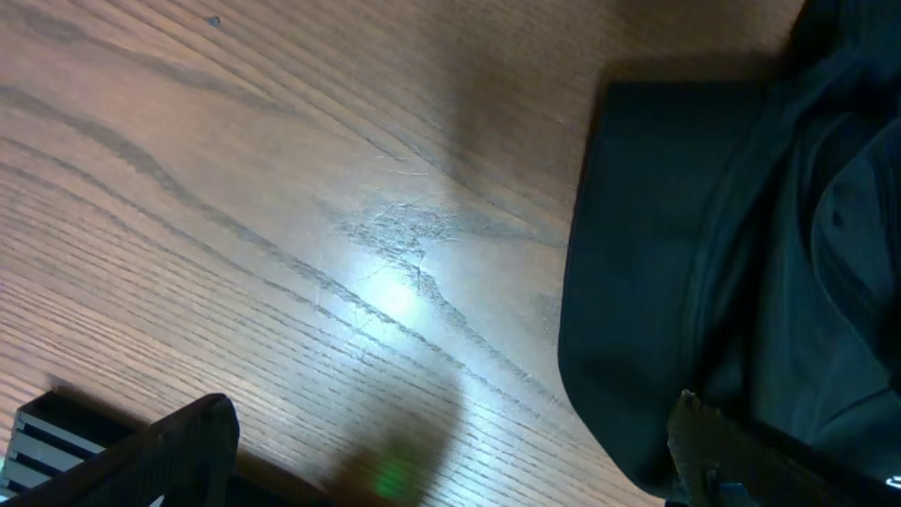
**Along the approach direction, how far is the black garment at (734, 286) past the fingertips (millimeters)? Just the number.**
123

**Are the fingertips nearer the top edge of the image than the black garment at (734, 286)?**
no

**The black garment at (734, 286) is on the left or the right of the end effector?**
right

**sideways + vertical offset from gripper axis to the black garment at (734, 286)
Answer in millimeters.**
right 138, down 40

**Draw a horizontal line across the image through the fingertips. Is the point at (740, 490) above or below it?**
below

